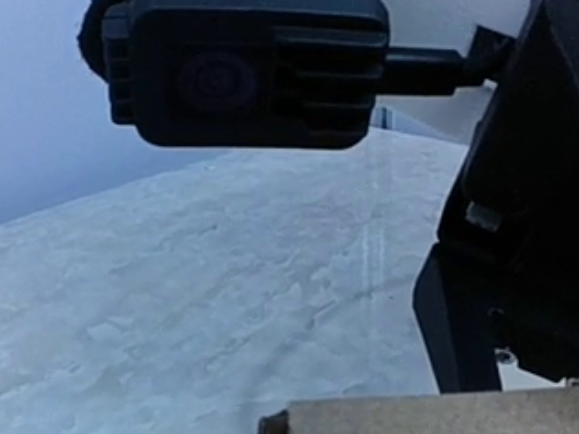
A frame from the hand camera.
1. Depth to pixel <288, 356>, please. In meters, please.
0.268 m from the camera.
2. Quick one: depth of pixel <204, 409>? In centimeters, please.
The camera is 23.5 cm from pixel <204, 409>.
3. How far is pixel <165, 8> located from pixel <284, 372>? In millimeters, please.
179 mm
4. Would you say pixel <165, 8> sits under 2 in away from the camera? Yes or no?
no
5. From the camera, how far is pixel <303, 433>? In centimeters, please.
I'd estimate 7.0 cm.
